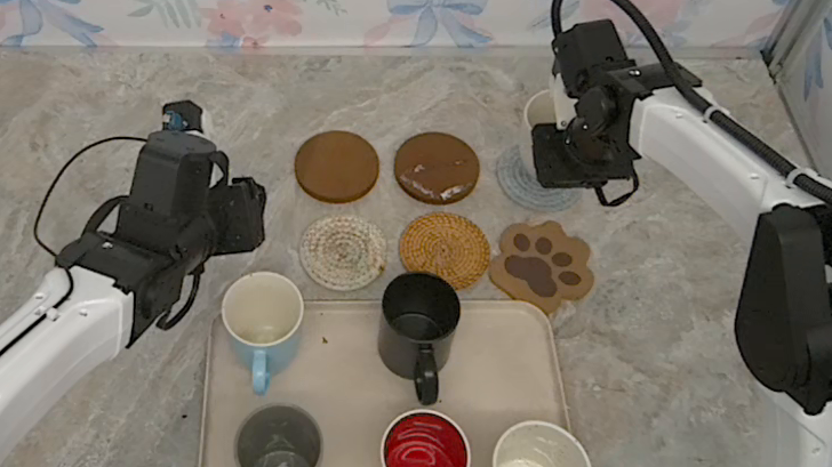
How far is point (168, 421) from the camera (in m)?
0.892
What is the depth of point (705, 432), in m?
0.890
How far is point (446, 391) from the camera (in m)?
0.916
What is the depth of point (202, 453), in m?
0.858
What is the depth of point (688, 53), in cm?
125.5
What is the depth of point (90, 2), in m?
1.207
